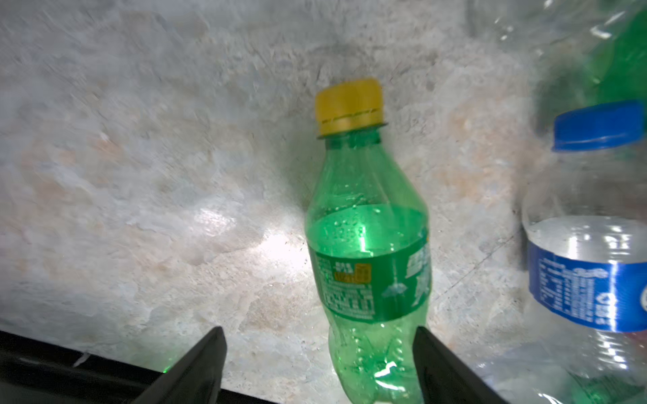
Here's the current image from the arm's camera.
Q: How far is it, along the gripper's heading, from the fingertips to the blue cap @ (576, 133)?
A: 5.7 centimeters
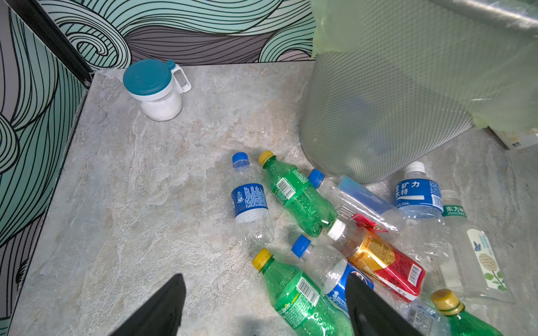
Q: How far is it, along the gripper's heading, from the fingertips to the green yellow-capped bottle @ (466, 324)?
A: 7.7 centimeters
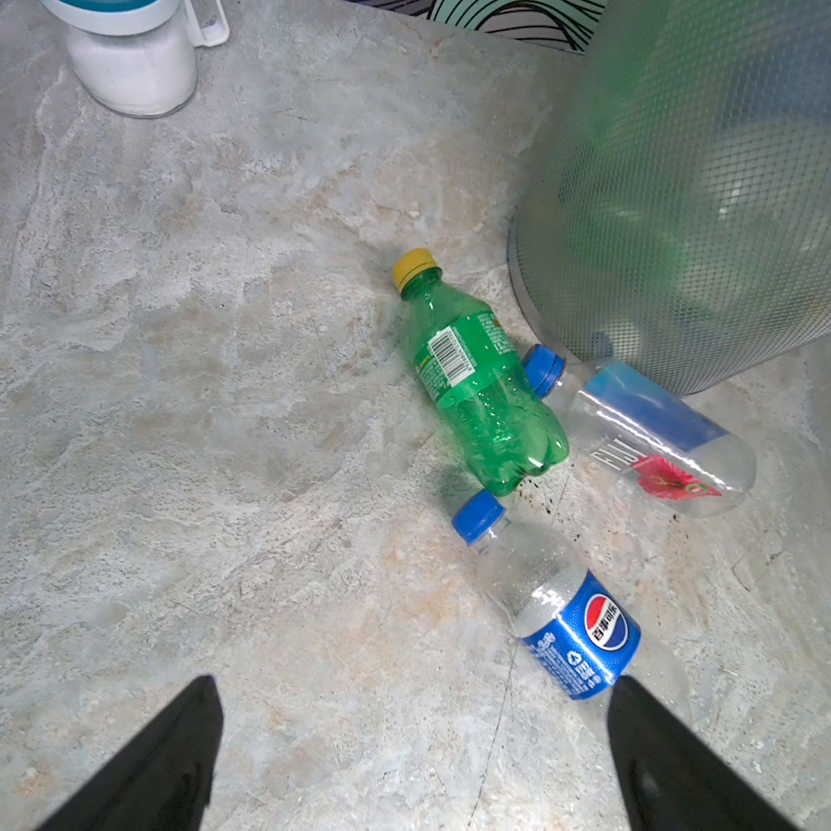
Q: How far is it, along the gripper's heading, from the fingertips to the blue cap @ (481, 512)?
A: 16.2 centimeters
